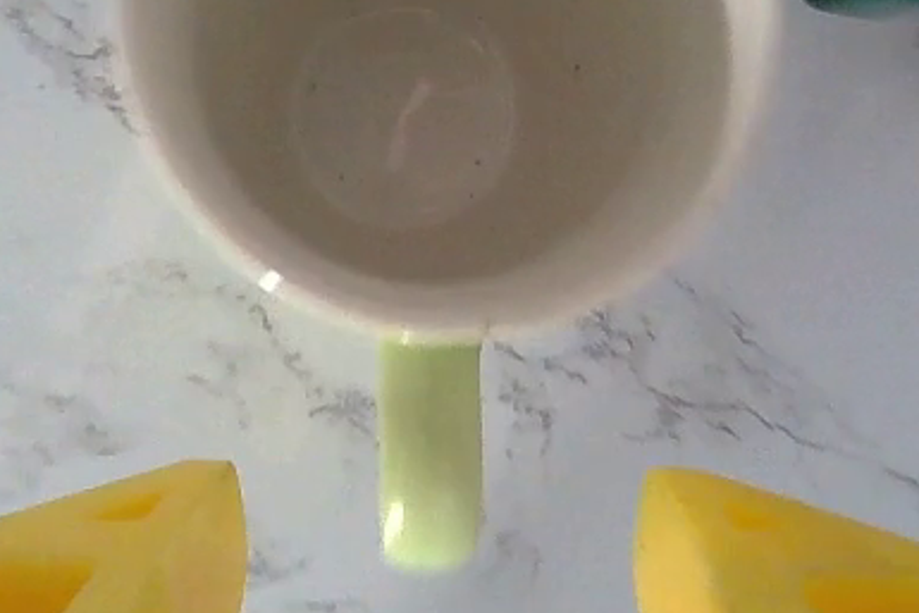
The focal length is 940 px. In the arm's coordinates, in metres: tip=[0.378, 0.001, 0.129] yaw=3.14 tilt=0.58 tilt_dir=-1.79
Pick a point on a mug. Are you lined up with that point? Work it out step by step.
Mug: pixel (449, 5)
Going straight down, the gripper lands at: (414, 458)
Error right in the image ≈ 0.015 m
Error up in the image ≈ 0.083 m
Image right, in the arm's axes = (cos(yaw), sin(yaw)) = (cos(3.14), sin(3.14)) = (-1.000, 0.002)
Image up, in the arm's axes = (-sin(yaw), cos(yaw)) = (-0.002, -1.000)
Move = error right × image right + error up × image up = 0.015 × (-1.000, 0.002) + 0.083 × (-0.002, -1.000) = (-0.015, -0.083) m
Target = tip + move = (0.378, 0.001) + (-0.015, -0.083) = (0.363, -0.082) m
Distance to move = √((-0.015)² + (-0.083)²) = 0.084 m
Lined up (within 0.02 m)? 0.084 ≥ 0.02, so no
